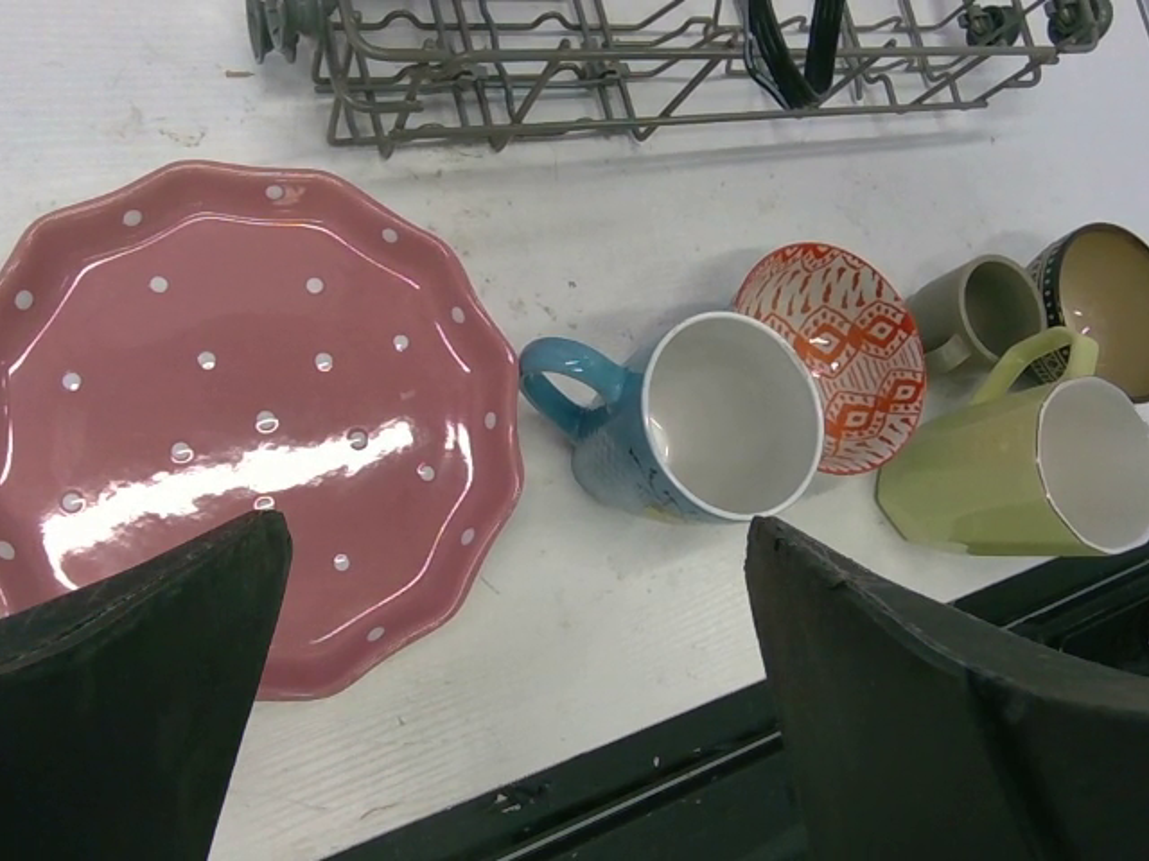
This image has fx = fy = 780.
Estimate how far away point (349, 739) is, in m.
0.33
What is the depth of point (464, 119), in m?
0.39
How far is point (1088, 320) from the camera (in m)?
0.50
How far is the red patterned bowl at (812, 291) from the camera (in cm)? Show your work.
Physical size ≈ 11.7 cm
Edge pixels: (787, 246), (897, 451)
Size in pixels = √((897 − 787)² + (451 − 246)²) = 233 px
Distance = focal length × physical size / size in pixels = 780 × 11.7 / 233 = 39.2 cm
